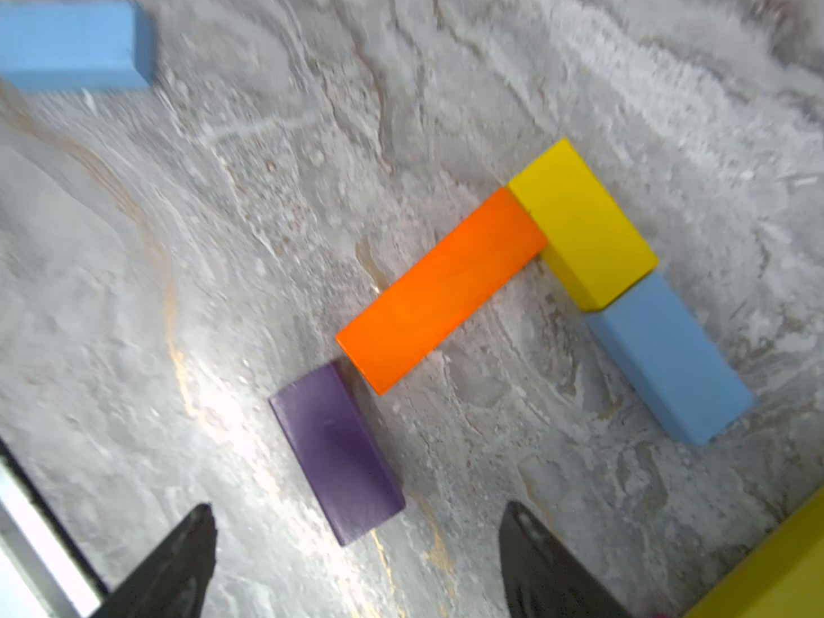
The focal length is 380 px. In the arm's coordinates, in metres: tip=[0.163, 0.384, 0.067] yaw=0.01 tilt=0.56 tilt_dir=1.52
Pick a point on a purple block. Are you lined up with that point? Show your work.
Purple block: at (335, 448)
Spot straight below the gripper: (358, 466)
Offset right in the image ≈ -0.010 m
Offset up in the image ≈ 0.007 m
Image right, in the arm's axes = (cos(yaw), sin(yaw)) = (cos(0.01), sin(0.01)) = (1.000, 0.010)
Image up, in the arm's axes = (-sin(yaw), cos(yaw)) = (-0.010, 1.000)
Move = offset right * image right + offset up * image up = -0.010 * (1.000, 0.010) + 0.007 * (-0.010, 1.000) = (-0.010, 0.007) m
Goal = tip + move = (0.163, 0.384) + (-0.010, 0.007) = (0.153, 0.391) m
Distance to move = sqrt((-0.010)^2 + 0.007^2) = 0.012 m
Lined up (within 0.02 m)? 0.012 < 0.02, so yes
